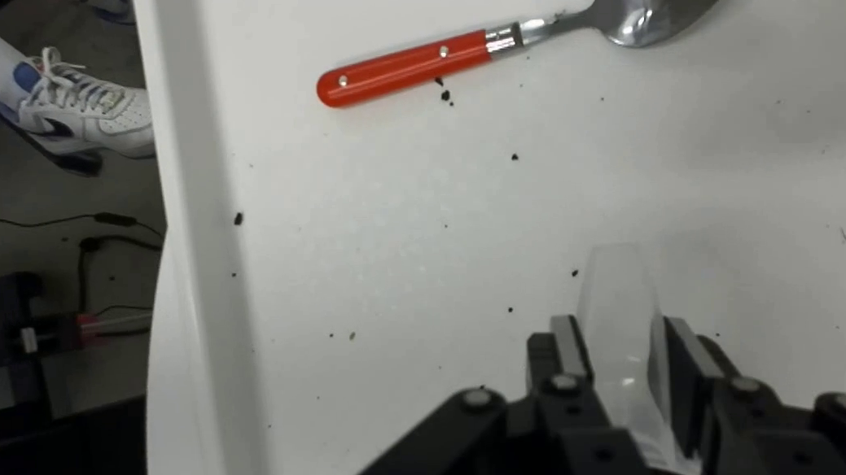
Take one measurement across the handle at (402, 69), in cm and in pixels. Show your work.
Actual size ≈ 8.3 cm
Edges: (318, 94), (487, 45)
Size in the image = √((487 − 318)² + (94 − 45)²) = 176 px
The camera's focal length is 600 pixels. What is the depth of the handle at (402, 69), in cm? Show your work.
Depth = focal length × actual size ÷ size in the image = 600 × 8.3 ÷ 176 = 28.3 cm
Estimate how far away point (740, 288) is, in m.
0.253
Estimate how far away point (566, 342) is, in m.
0.152
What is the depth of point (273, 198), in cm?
30.4
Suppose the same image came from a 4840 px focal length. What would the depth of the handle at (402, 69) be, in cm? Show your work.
Depth = focal length × actual size ÷ size in the image = 4840 × 8.3 ÷ 176 = 228.2 cm
